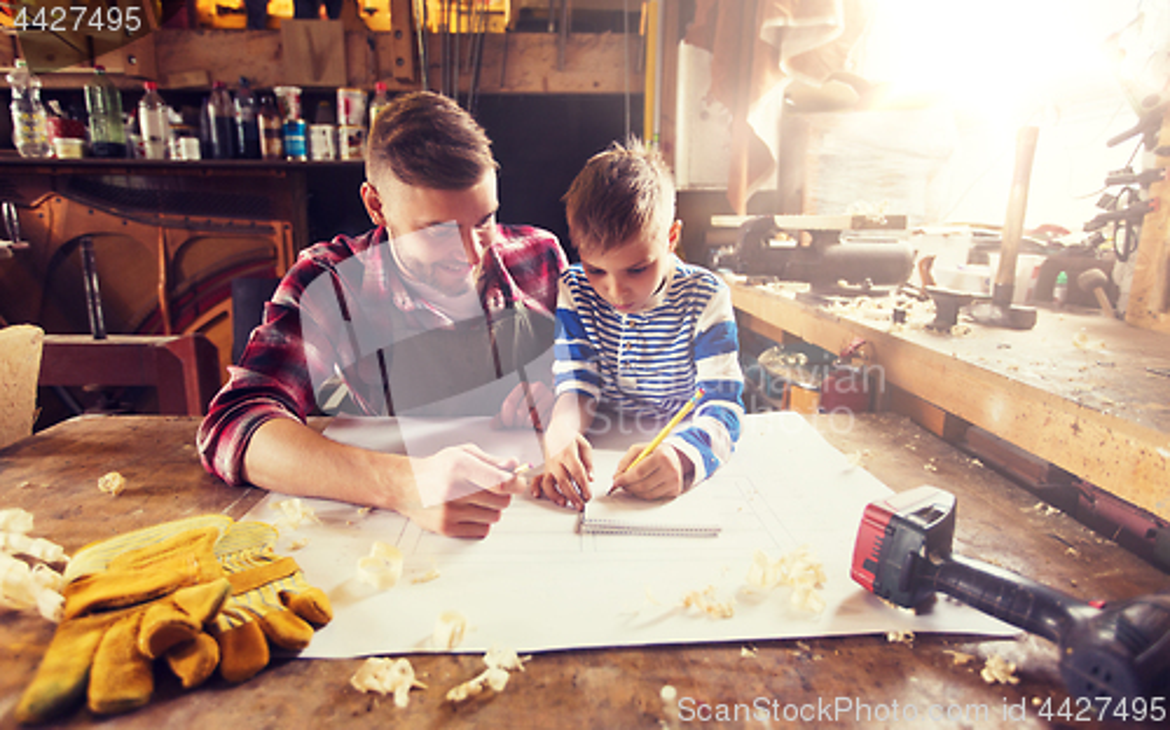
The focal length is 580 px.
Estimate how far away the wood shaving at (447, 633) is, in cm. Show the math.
Opposite edges: (449, 610), (449, 650)
True size ≈ 3.4 cm
Size in pixels = 650 - 610 = 40 px
Distance = focal length × true size / size in pixels = 580 × 3.4 / 40 = 49.3 cm
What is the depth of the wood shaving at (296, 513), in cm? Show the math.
Opposite edges: (281, 520), (319, 520)
True size ≈ 4.6 cm
Size in pixels = 319 - 281 = 38 px
Distance = focal length × true size / size in pixels = 580 × 4.6 / 38 = 70.2 cm
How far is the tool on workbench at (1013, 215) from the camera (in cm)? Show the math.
Opposite edges: (1021, 127), (1020, 329)
True size ≈ 37.9 cm
Size in pixels = √((1021 - 1020)² + (329 - 127)²) = 202 px
Distance = focal length × true size / size in pixels = 580 × 37.9 / 202 = 108.8 cm
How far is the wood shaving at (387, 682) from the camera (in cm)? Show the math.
Opposite edges: (363, 662), (424, 688)
True size ≈ 5.1 cm
Size in pixels = √((424 - 363)² + (688 - 662)²) = 66 px
Distance = focal length × true size / size in pixels = 580 × 5.1 / 66 = 44.8 cm
